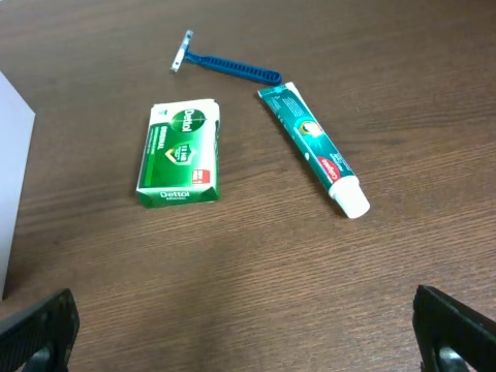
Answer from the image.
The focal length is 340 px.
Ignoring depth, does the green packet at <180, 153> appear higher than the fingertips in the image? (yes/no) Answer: yes
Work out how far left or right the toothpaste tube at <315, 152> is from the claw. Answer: 5.7 cm to the right
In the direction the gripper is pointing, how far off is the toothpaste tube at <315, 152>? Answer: ~16.5 cm
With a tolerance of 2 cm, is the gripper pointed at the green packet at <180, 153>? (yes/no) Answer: no
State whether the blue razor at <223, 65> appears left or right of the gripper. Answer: left
